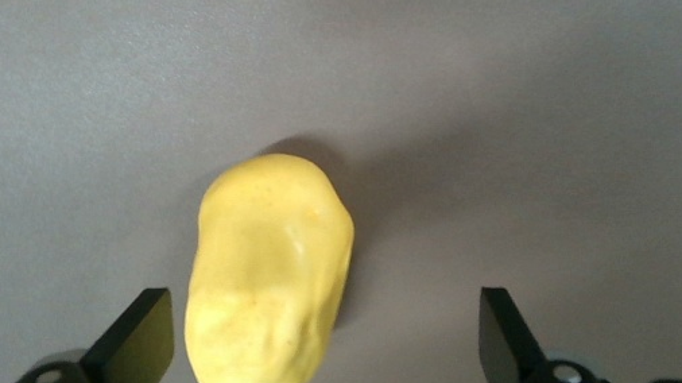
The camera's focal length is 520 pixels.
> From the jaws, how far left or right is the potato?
left: 0.8 inches
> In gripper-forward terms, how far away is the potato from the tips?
0.5 inches
